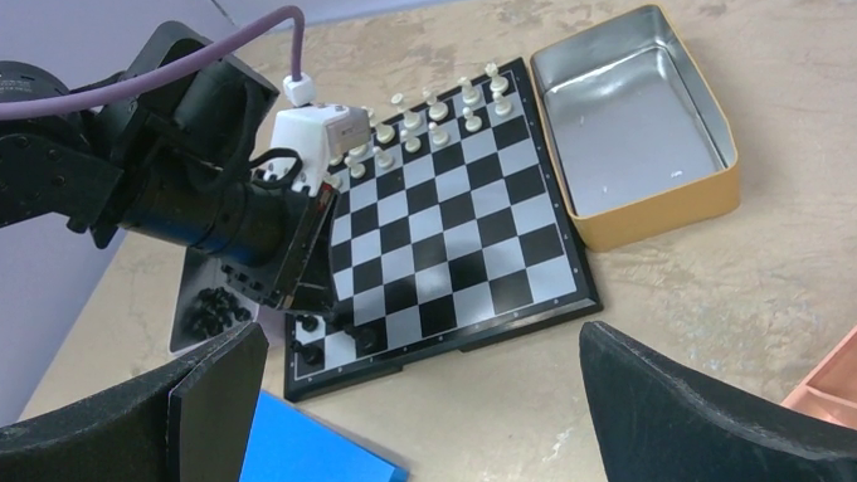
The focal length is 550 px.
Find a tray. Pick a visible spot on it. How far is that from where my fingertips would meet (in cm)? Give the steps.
Where the fingertips would meet: at (420, 332), depth ≈ 15.0 cm
Tray: at (641, 141), depth ≈ 44.6 cm
Forward = object depth - fingertip depth = 44.6 - 15.0 = 29.6 cm
Right of the fingertips ≈ 17.7 cm
Down from the fingertips ≈ -12.6 cm
Straight-line distance = √(forward² + right² + down²) = √(29.6² + 17.7² + (-12.6)²) = 36.7 cm
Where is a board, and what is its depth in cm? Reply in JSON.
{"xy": [458, 258], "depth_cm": 46.0}
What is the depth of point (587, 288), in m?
0.395
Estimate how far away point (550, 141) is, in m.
0.460
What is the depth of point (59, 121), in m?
0.261
